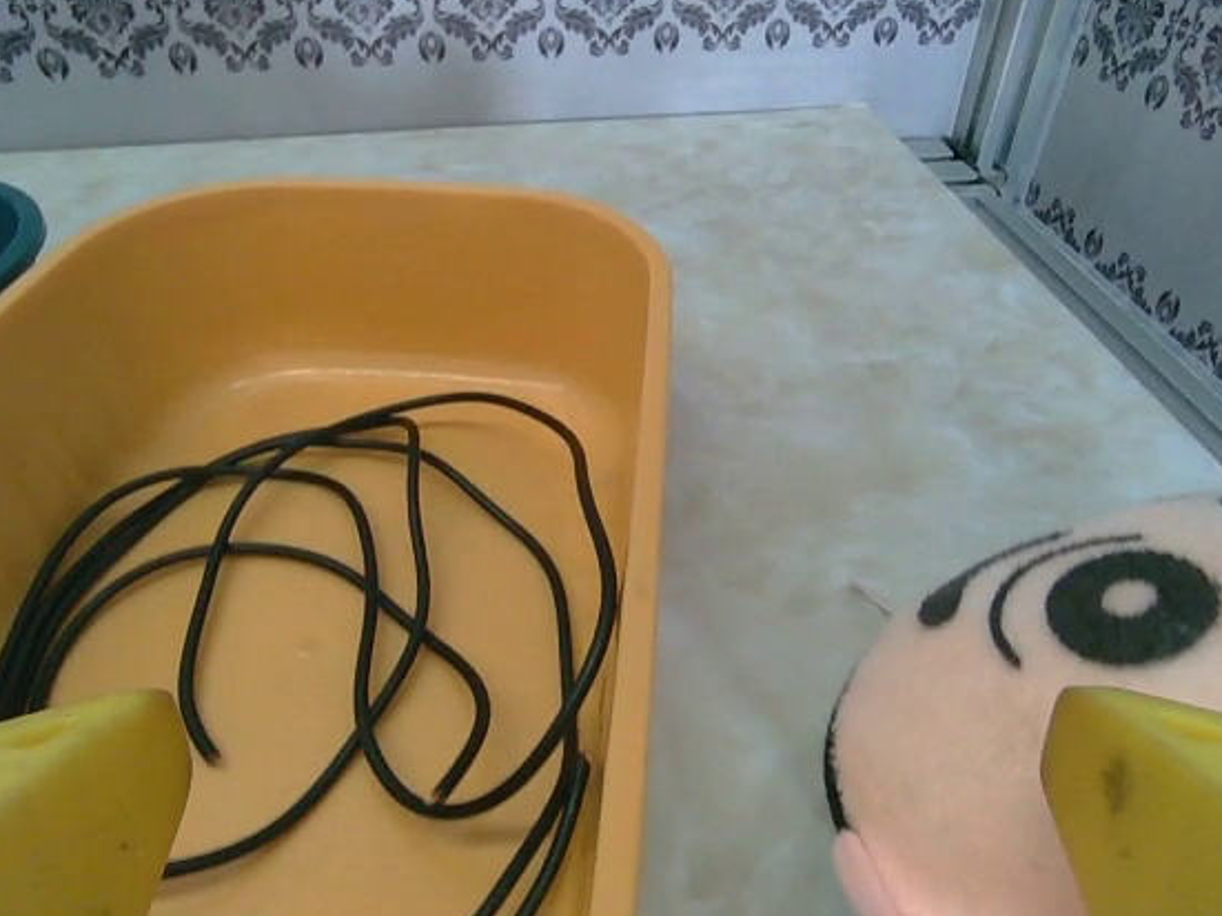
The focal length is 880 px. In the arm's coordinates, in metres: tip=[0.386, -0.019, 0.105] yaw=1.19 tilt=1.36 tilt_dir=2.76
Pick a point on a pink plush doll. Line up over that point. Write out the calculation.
Pink plush doll: at (1023, 639)
Where the gripper would land: (619, 857)
Error right in the image ≈ 0.055 m
Error up in the image ≈ 0.021 m
Image right, in the arm's axes = (cos(yaw), sin(yaw)) = (cos(1.19), sin(1.19)) = (0.372, 0.928)
Image up, in the arm's axes = (-sin(yaw), cos(yaw)) = (-0.928, 0.372)
Move = error right * image right + error up * image up = 0.055 * (0.372, 0.928) + 0.021 * (-0.928, 0.372) = (0.001, 0.059) m
Target = tip + move = (0.386, -0.019) + (0.001, 0.059) = (0.387, 0.040) m
Distance to move = sqrt(0.001^2 + 0.059^2) = 0.059 m
Lined up already (within 0.02 m)? 0.059 >= 0.02, so no
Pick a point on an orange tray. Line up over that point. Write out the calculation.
Orange tray: at (304, 296)
Where the gripper would land: (619, 857)
Error right in the image ≈ -0.094 m
Error up in the image ≈ 0.180 m
Image right, in the arm's axes = (cos(yaw), sin(yaw)) = (cos(1.19), sin(1.19)) = (0.372, 0.928)
Image up, in the arm's axes = (-sin(yaw), cos(yaw)) = (-0.928, 0.372)
Move = error right * image right + error up * image up = -0.094 * (0.372, 0.928) + 0.180 * (-0.928, 0.372) = (-0.202, -0.020) m
Target = tip + move = (0.386, -0.019) + (-0.202, -0.020) = (0.184, -0.039) m
Distance to move = sqrt((-0.202)^2 + (-0.020)^2) = 0.203 m
Lined up already (within 0.02 m)? 0.203 >= 0.02, so no
